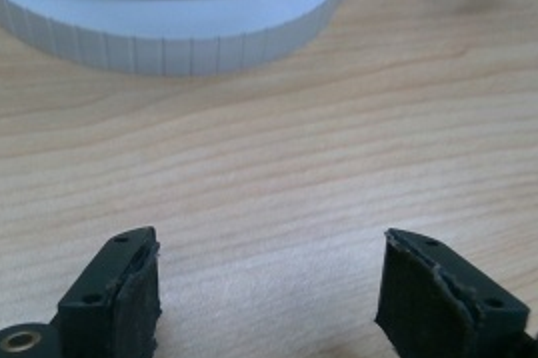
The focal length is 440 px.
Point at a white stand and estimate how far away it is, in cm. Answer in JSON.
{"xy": [145, 35], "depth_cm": 15.2}
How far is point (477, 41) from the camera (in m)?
0.199
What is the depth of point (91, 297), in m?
0.070
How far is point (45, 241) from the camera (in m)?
0.122
